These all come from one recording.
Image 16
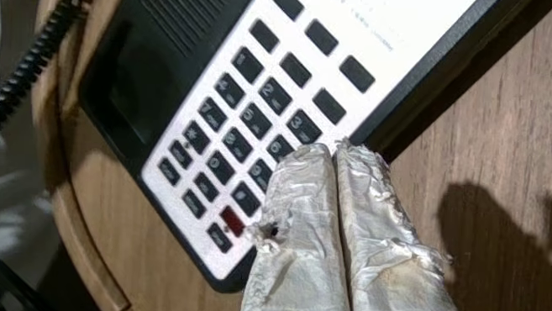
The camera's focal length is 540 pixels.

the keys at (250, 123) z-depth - 24 cm
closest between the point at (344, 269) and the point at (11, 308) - the point at (344, 269)
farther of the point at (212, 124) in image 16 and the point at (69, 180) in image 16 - the point at (69, 180) in image 16
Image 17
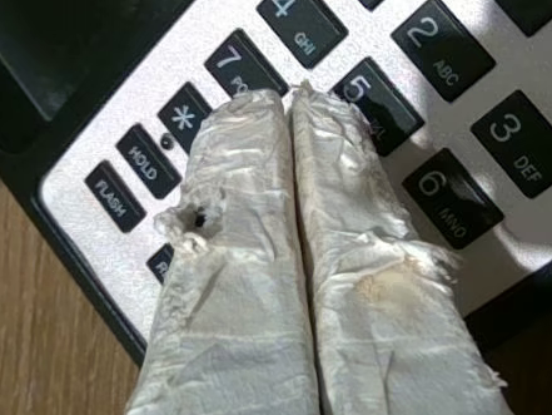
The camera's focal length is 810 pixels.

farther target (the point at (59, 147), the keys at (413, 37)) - the point at (59, 147)
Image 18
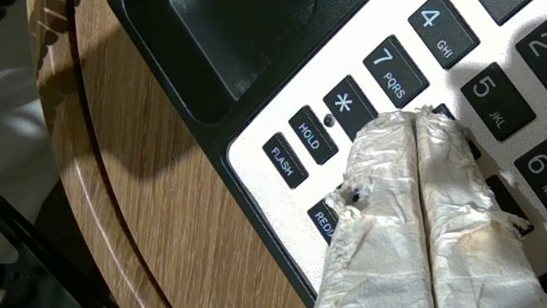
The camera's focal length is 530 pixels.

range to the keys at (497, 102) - 11 cm
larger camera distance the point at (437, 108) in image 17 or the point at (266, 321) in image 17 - the point at (437, 108) in image 17
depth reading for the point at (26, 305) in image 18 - 42 cm
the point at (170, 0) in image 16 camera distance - 26 cm
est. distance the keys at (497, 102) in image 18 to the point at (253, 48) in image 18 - 7 cm
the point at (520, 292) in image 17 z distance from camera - 14 cm
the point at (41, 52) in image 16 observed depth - 35 cm
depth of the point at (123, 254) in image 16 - 32 cm
